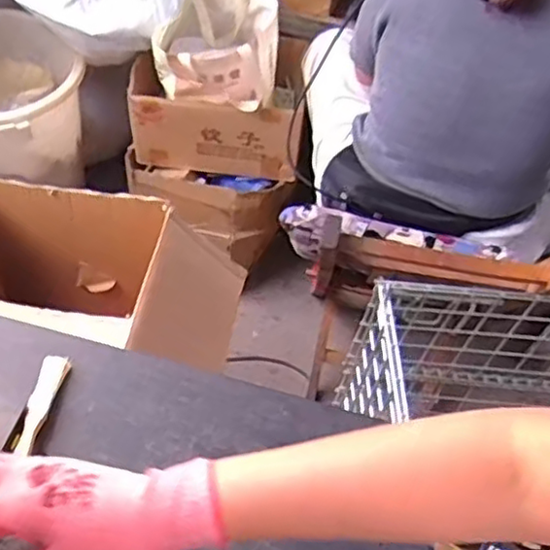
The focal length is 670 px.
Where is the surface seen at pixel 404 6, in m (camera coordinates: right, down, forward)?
(0.172, -0.362, 0.980)

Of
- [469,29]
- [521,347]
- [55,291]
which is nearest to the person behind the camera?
[469,29]

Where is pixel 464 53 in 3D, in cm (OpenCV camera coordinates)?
(24.7, -28.9, 95.5)

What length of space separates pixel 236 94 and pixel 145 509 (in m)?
1.085

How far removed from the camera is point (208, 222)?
4.912ft

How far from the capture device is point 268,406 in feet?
2.004

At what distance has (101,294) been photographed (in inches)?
51.99

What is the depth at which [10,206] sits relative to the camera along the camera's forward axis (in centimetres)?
118.8

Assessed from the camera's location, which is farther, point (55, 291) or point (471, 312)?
point (55, 291)

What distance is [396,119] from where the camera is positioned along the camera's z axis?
3.495 ft

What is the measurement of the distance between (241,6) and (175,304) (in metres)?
0.619

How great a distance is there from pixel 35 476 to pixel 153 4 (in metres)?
1.126

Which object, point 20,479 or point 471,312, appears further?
point 471,312

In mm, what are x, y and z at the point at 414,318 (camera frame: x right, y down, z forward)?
(199, 66, 996)

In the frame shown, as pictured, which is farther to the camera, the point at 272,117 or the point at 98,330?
the point at 272,117

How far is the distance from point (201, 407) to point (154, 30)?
946 millimetres

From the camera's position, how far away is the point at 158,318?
116.6 cm

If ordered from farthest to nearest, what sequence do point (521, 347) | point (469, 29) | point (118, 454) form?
1. point (521, 347)
2. point (469, 29)
3. point (118, 454)

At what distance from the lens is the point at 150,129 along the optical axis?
56.21 inches

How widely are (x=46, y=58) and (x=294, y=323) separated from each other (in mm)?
850

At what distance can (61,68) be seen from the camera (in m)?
1.578

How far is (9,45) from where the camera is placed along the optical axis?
154.0 cm

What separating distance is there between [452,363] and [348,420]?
52.6 cm
